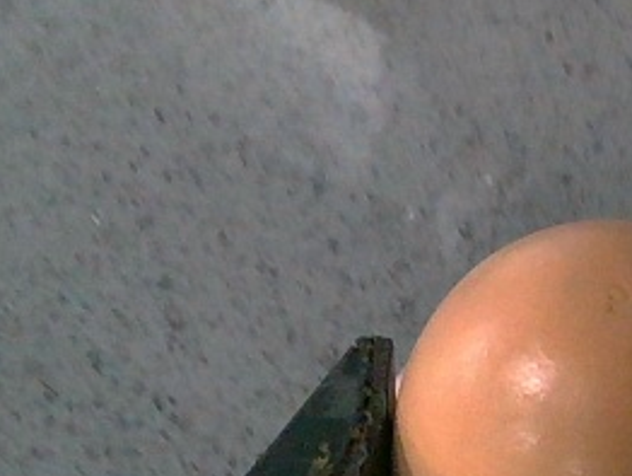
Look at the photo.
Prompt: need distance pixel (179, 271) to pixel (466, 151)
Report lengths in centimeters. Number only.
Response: 8.4

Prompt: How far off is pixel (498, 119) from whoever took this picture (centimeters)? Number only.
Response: 27.0

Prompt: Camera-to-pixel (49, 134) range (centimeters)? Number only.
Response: 30.8

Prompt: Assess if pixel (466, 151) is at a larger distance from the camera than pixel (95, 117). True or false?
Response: false

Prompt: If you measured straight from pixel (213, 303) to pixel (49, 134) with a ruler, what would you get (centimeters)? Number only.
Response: 8.8

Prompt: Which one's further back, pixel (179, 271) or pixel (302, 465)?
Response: pixel (179, 271)

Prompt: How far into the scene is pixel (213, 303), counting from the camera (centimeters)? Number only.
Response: 25.7

